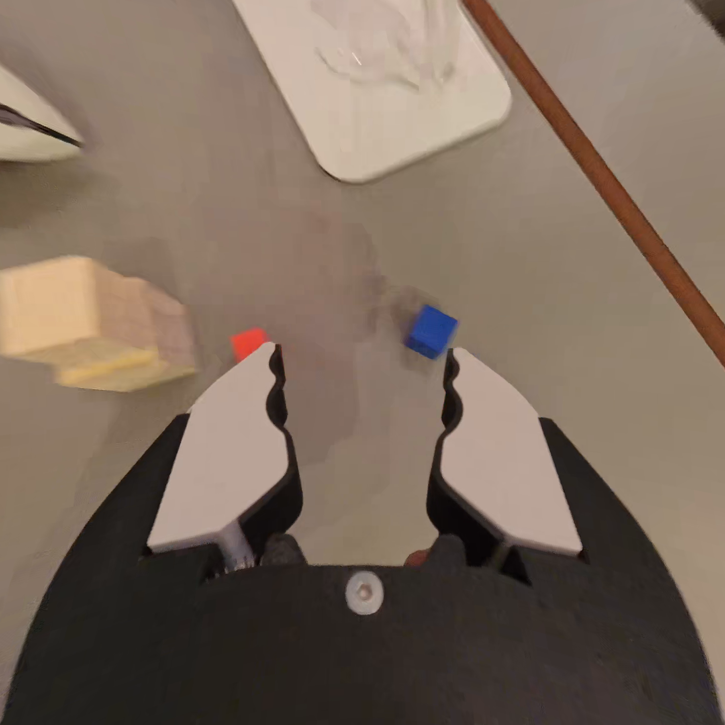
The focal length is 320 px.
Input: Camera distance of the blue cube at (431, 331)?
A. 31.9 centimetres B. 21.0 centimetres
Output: B
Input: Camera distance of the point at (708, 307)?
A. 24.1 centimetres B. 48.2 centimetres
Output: A
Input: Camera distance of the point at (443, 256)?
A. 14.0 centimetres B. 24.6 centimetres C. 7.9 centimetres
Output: B
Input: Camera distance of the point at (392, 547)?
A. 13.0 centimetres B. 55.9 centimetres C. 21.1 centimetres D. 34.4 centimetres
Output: C
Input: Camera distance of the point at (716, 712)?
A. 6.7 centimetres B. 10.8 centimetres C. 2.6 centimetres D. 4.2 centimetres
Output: D
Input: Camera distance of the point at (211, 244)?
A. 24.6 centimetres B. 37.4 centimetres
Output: A
